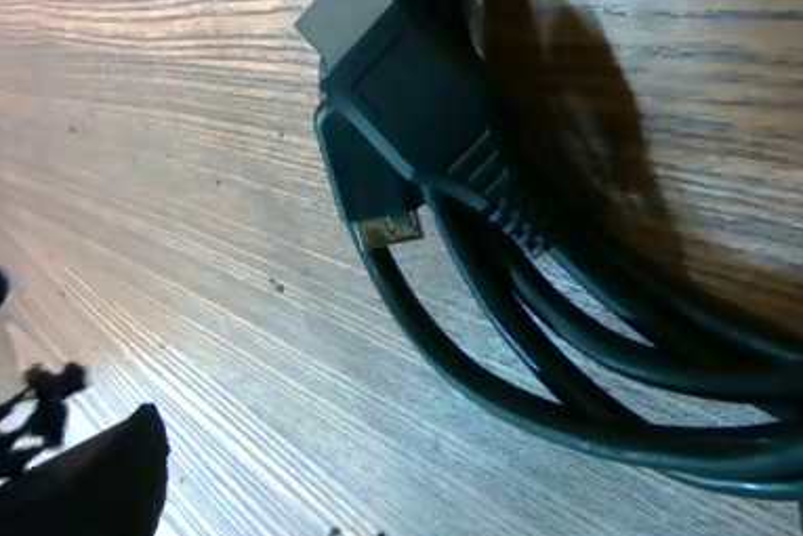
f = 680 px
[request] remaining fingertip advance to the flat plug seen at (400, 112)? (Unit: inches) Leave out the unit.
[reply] 1.0
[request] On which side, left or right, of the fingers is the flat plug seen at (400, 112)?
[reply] left
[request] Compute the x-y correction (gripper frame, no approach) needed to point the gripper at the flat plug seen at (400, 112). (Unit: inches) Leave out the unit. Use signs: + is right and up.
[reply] (-0.6, 1.6)
